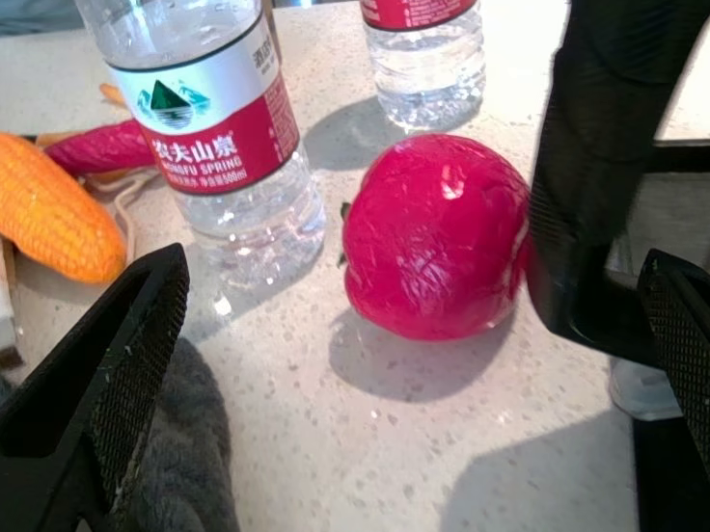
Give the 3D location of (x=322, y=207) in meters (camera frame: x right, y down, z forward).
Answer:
(-0.016, -0.029, 0.314)

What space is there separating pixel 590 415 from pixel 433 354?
0.216ft

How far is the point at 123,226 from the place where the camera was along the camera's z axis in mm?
358

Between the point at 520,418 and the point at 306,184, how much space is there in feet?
0.459

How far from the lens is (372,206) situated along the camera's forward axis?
22.7 cm

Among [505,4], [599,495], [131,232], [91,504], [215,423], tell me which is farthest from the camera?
[505,4]

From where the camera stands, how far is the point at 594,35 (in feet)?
0.371

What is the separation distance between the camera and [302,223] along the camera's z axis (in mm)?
294

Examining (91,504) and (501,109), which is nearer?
(91,504)

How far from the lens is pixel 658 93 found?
114 mm

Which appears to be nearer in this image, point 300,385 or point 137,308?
point 137,308

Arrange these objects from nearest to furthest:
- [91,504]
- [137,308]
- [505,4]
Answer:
[91,504]
[137,308]
[505,4]

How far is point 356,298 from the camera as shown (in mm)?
237

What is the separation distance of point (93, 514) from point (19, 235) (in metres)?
0.282

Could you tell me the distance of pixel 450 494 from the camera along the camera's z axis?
8.50 inches

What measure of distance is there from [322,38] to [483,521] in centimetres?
38.5

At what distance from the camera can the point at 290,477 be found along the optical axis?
232mm

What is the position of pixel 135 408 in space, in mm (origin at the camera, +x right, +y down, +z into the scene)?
(-35, 22, 98)

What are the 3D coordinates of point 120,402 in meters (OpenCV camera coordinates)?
(-0.035, 0.020, 0.092)

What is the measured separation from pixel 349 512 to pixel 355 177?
0.630 feet

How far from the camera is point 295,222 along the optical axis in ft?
0.954

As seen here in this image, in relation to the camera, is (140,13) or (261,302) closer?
(140,13)

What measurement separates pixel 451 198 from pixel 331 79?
24.3 cm
